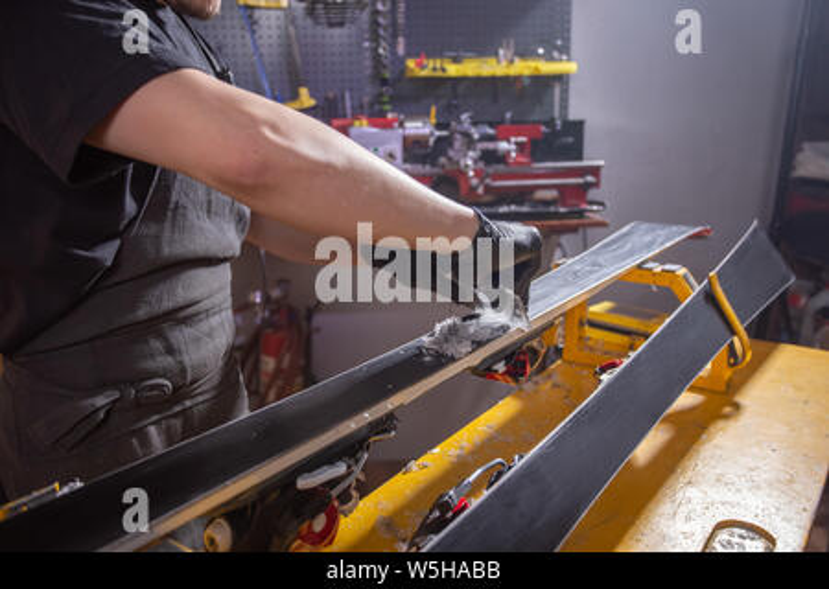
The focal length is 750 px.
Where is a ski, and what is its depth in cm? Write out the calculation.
Pixel: (618, 415)
Endpoints: (478, 551), (776, 253)
Apparent size = sqrt((776 - 478)^2 + (551 - 253)^2) = 421 px
Real size ≈ 54.0 cm
Depth = focal length * real size / apparent size = 750 * 54.0 / 421 = 96.2 cm
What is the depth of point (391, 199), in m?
0.793
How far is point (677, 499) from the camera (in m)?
0.987
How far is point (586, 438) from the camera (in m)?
0.937
